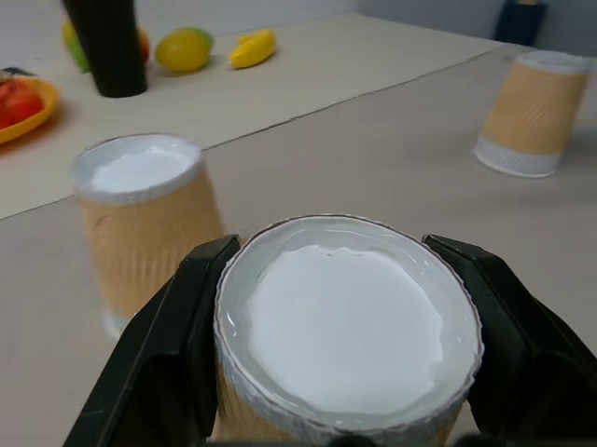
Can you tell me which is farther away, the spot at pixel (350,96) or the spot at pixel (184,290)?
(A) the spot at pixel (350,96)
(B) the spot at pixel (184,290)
(A)
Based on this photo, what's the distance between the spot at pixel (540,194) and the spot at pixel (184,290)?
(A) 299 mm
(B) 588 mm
(A)
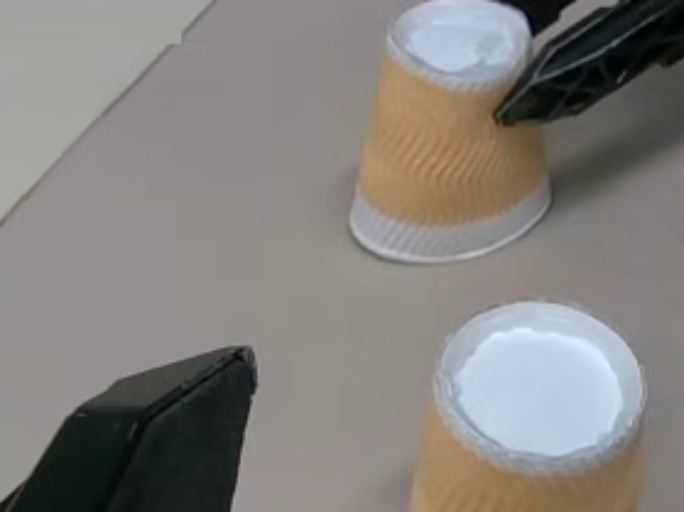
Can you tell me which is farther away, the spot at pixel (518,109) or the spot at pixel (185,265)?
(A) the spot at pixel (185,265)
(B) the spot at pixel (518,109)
(A)
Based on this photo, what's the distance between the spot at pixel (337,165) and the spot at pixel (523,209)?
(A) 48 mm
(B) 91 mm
(B)
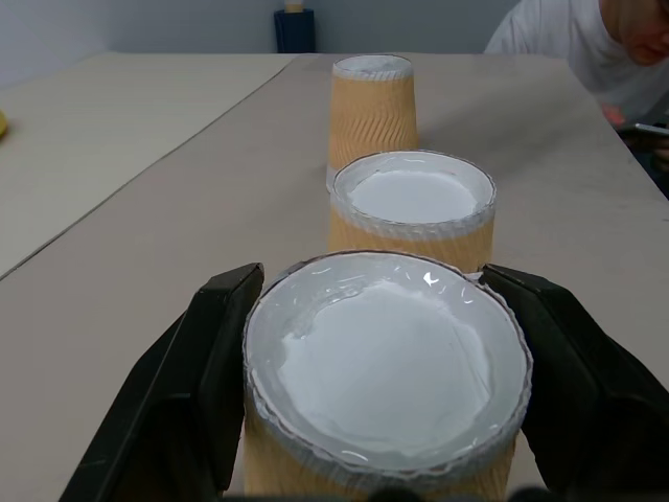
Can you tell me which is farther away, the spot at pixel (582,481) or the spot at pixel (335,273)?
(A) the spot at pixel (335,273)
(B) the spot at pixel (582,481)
(A)
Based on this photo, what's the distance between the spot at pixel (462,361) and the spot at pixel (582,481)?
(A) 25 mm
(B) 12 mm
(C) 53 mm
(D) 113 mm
(A)
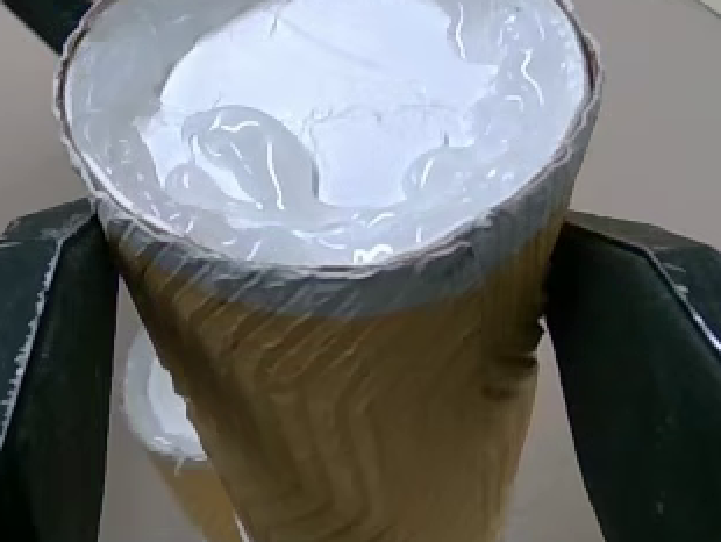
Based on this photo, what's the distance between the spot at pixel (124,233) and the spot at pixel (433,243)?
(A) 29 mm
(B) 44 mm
(A)
